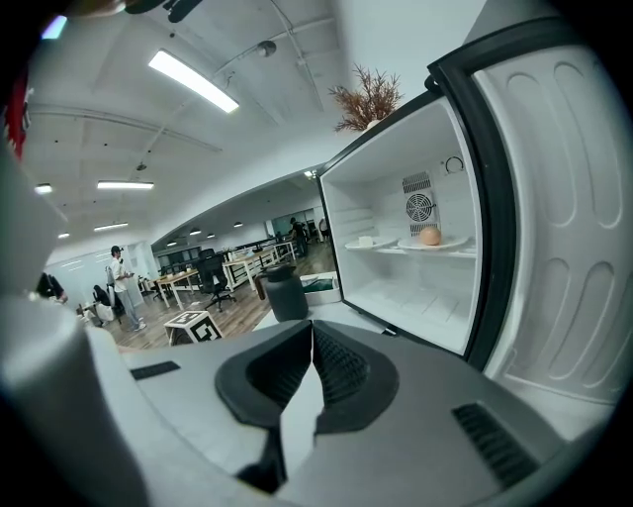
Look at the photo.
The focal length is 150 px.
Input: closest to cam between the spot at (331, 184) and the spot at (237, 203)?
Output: The spot at (331, 184).
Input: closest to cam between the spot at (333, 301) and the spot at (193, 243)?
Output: The spot at (333, 301).
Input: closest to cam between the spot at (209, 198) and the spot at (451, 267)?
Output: The spot at (451, 267).
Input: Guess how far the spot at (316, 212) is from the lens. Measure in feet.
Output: 16.0 feet.
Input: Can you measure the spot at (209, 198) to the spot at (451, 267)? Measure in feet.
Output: 14.0 feet.
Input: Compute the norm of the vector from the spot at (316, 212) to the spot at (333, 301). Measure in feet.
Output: 14.8 feet.
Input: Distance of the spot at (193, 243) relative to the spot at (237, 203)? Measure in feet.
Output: 8.0 feet.
